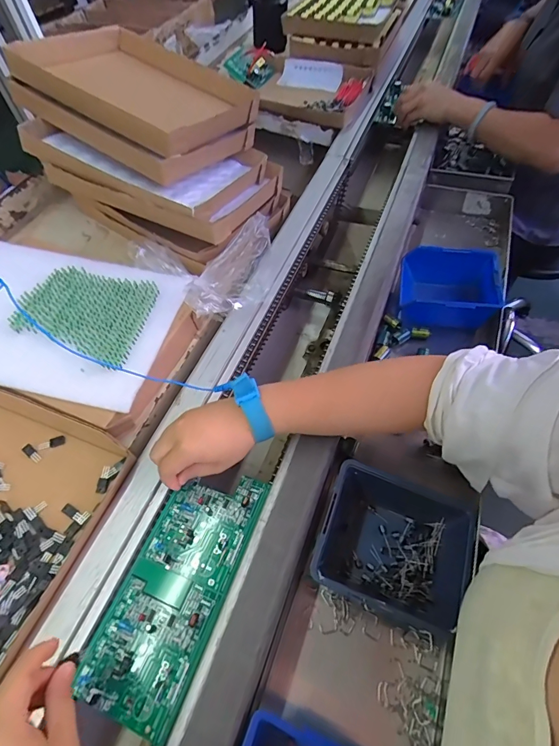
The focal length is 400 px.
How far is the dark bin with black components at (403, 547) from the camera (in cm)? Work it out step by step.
Edge pixels: (325, 521), (469, 580)
Actual span: about 15.3 cm
Span in pixels = sqrt((469 - 325)^2 + (580 - 521)^2) = 156 px
Distance = focal length * actual span / span in pixels = 400 * 15.3 / 156 = 39.2 cm
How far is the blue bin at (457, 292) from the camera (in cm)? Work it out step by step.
Edge pixels: (399, 287), (502, 288)
Actual span: about 15.2 cm
Span in pixels = sqrt((502 - 399)^2 + (288 - 287)^2) = 103 px
Distance = focal length * actual span / span in pixels = 400 * 15.2 / 103 = 59.0 cm
